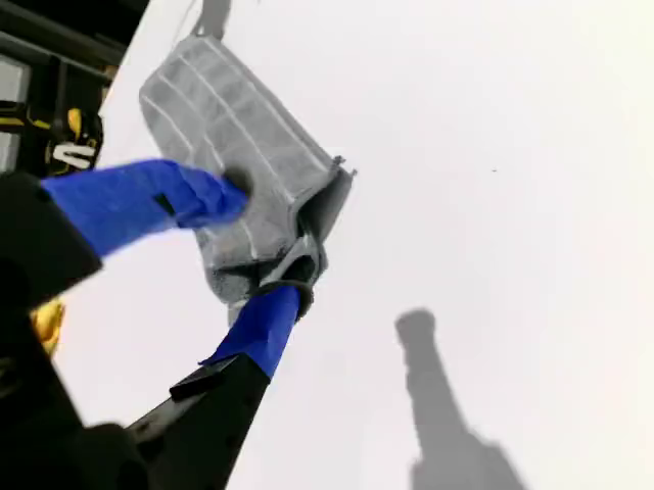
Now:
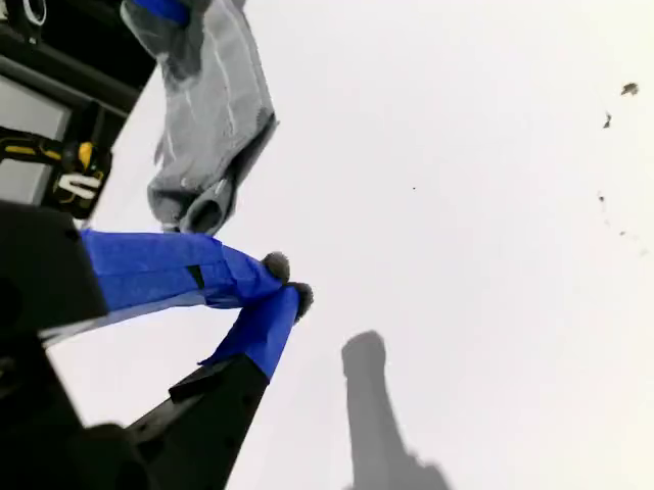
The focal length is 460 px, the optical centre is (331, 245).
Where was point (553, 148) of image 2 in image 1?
out of view
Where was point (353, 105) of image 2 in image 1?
[429, 96]
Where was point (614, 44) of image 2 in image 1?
out of view
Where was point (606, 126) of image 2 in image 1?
out of view
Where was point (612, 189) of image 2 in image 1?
out of view
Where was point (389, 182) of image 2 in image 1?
[483, 174]
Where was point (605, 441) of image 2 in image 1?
out of view
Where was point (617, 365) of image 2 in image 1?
out of view
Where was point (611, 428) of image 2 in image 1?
out of view
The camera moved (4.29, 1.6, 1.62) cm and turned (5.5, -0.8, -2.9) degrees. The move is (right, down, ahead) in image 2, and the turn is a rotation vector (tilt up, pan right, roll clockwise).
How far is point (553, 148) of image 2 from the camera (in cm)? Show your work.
In image 1: out of view, so can't triangulate
Depth ≈ 12.1 cm
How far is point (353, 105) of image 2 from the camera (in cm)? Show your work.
In image 1: (429, 96)
Lens distortion: small
Without the rotation = (429, 96) rotated by (-5.5, 0.8, 2.9) degrees = (439, 148)
Parallax in x = 439 - 353 = 86 px
Pixels from centre = 439 - 331 = 108 px
Depth = (focal length × move right - pixels from centre × move ahead) / parallax = (460 × 4.29 - 108 × 1.62) / 86 = (1973.4 - 174.96) / 86 = 1798.44 / 86 = 20.9 cm
